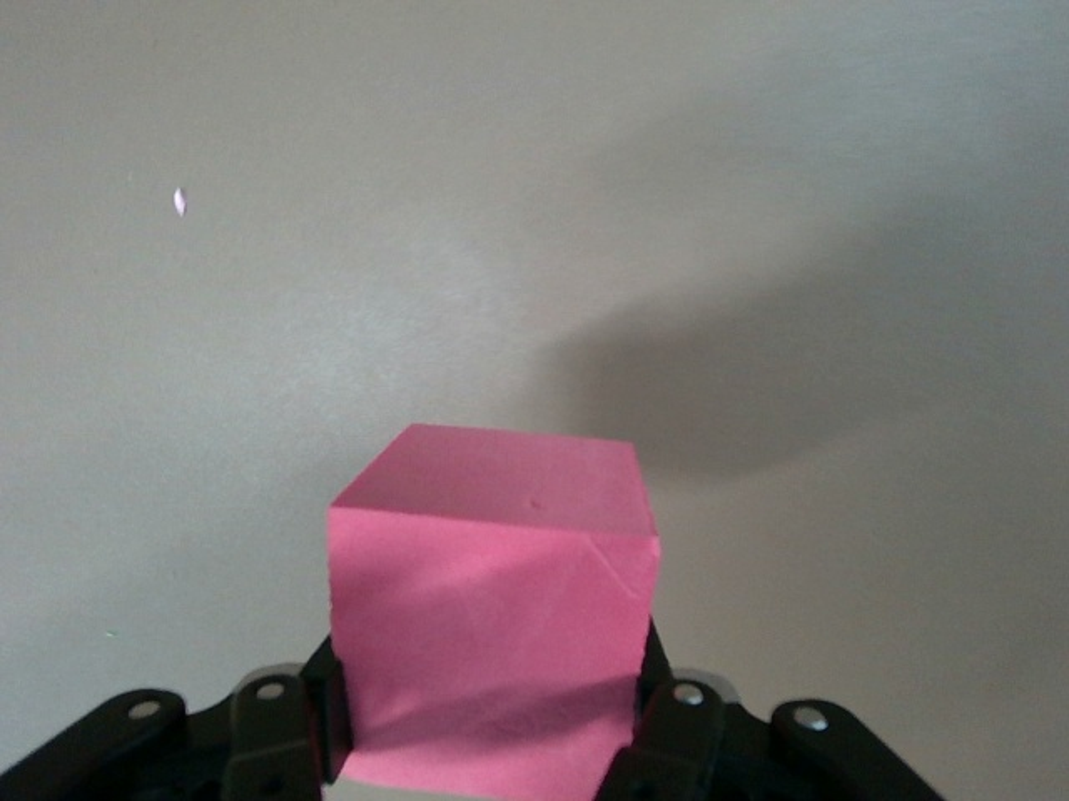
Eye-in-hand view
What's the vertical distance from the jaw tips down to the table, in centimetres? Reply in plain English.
To bring its tips level with the table, the hand must descend 11.4 cm.
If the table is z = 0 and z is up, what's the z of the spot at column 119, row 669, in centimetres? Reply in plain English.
The spot at column 119, row 669 is 0.0 cm above the table.
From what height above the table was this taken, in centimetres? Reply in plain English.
The lens's height over the table is 25.8 cm.
